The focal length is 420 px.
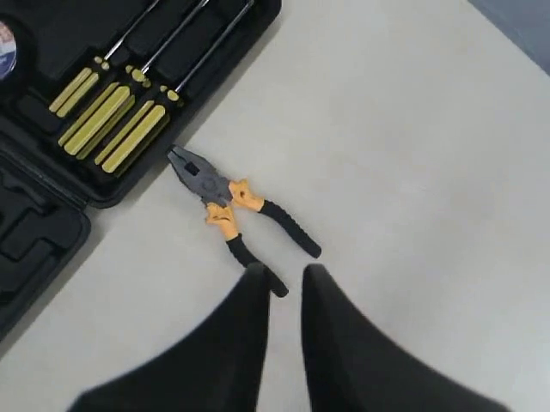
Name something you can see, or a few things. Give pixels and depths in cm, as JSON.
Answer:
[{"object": "pliers", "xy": [206, 182], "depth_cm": 32.9}]

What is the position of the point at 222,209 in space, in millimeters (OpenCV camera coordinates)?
(-41, 16, 331)

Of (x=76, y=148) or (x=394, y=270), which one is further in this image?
(x=394, y=270)

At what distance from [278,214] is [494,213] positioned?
22.3cm

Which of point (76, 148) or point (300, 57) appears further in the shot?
point (300, 57)

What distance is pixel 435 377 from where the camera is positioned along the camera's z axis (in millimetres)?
65

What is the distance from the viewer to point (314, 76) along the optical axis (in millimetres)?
371

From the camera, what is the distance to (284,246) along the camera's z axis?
360 mm

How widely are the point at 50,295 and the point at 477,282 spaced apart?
373mm

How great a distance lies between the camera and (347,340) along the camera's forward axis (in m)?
0.077

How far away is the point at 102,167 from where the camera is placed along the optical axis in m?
0.303

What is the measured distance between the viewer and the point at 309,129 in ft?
1.209

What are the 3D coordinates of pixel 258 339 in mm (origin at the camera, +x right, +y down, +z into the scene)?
(-3, 31, 87)

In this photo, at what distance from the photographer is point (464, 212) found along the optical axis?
1.341 ft

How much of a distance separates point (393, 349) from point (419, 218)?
34.0 cm

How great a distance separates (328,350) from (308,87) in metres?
0.316

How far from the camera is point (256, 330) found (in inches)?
3.26
